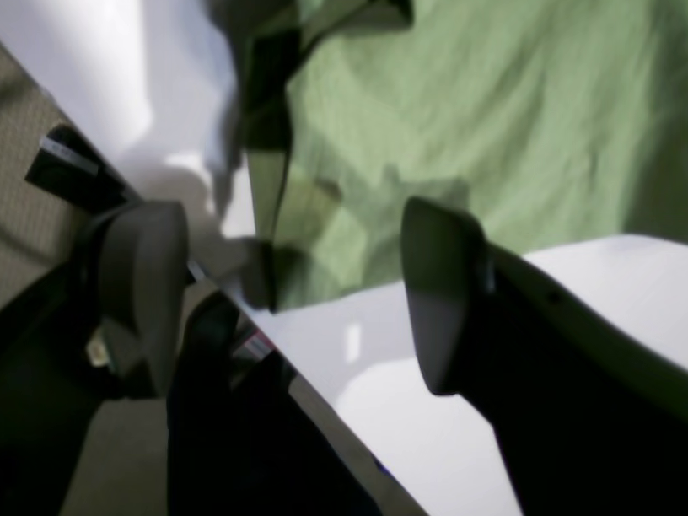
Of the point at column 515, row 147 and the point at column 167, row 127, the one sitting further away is the point at column 515, row 147.
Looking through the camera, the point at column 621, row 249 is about 192 mm away.
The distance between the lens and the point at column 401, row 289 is 156 mm.
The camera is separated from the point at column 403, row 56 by 121 mm.
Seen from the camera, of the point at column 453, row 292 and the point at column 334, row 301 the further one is the point at column 334, row 301.
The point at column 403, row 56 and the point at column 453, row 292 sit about 68 mm from each other.
